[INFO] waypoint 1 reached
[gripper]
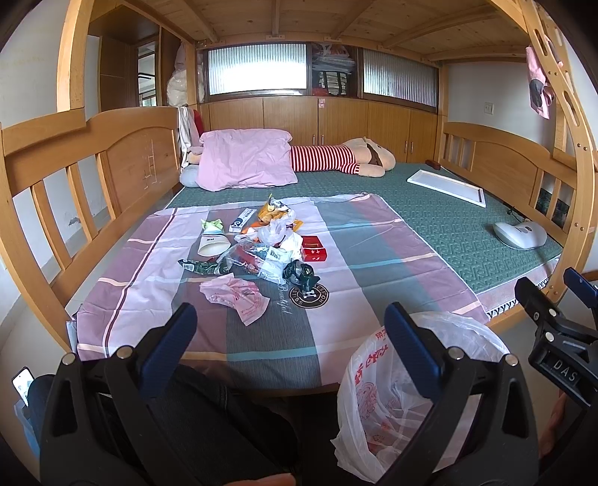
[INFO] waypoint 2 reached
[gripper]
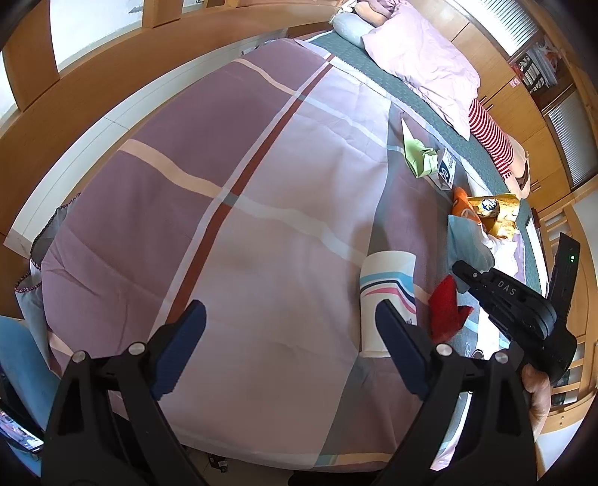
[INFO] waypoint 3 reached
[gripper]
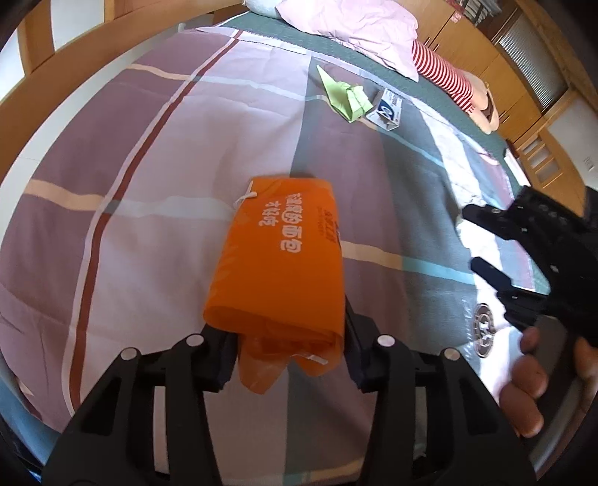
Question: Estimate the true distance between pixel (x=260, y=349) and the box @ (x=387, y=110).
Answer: Around 35.1cm, point to point.

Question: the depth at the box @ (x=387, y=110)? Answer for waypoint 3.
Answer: 28.5cm or so.

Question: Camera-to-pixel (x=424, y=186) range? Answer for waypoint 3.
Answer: The depth is 26.8cm.

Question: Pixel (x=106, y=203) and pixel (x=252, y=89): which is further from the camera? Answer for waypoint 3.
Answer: Pixel (x=252, y=89).

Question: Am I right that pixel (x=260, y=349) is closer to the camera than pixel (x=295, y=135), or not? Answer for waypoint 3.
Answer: Yes.

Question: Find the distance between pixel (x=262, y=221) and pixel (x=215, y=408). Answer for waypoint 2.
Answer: Around 15.4cm, point to point.

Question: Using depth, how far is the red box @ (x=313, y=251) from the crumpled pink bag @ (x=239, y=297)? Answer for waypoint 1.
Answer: Just about 22.5cm.

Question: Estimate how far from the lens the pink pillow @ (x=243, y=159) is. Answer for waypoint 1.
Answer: About 106.0cm.

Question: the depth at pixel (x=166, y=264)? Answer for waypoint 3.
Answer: Pixel (x=166, y=264) sits about 13.8cm away.

